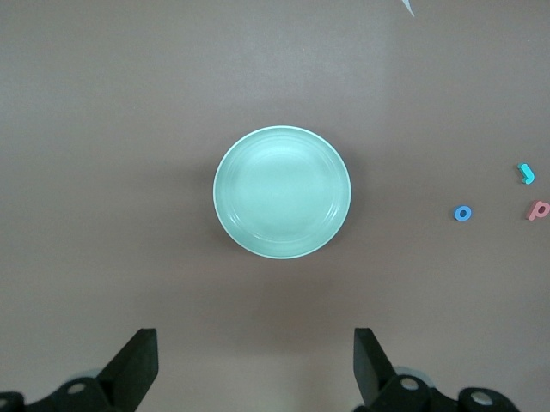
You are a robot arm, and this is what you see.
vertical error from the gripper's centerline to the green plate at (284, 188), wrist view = 64 mm up
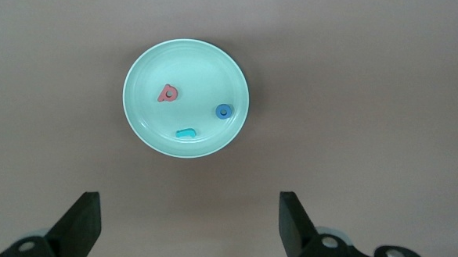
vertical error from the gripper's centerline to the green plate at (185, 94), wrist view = 16 mm up
